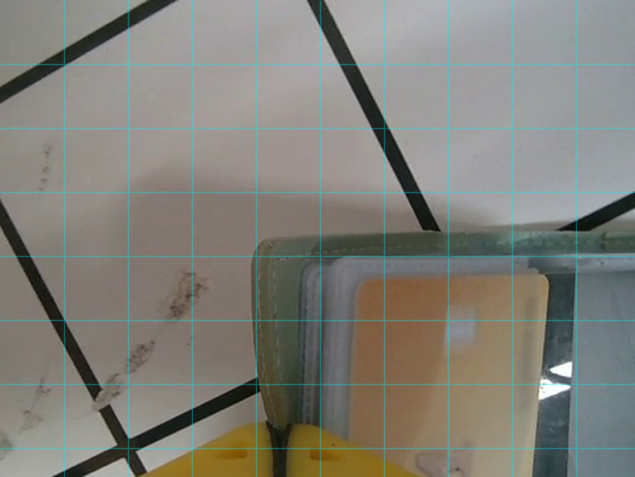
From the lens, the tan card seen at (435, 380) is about 118 mm away.
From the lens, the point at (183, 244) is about 137 mm away.
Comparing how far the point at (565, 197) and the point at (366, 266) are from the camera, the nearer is the point at (366, 266).
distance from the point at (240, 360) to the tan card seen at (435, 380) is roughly 51 mm
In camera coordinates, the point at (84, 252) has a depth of 136 mm.
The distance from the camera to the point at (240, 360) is 138 mm.
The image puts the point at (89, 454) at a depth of 139 mm.
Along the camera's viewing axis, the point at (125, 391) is 138 mm out.
